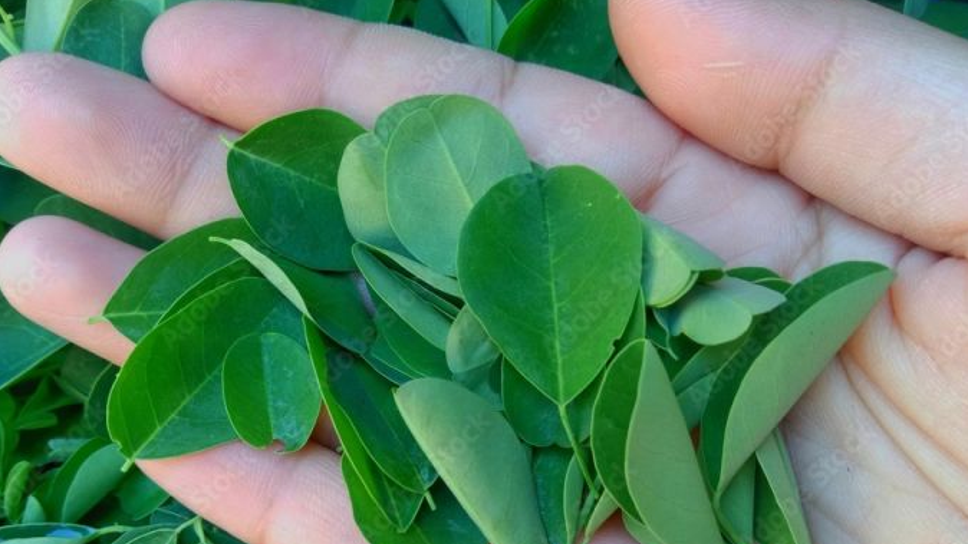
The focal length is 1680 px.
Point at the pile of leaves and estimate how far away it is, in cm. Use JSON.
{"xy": [484, 348], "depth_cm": 20.0}
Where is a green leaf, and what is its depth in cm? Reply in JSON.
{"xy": [552, 273], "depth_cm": 19.7}
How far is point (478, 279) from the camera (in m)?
0.194
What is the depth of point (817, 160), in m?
0.209
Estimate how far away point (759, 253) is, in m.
0.216
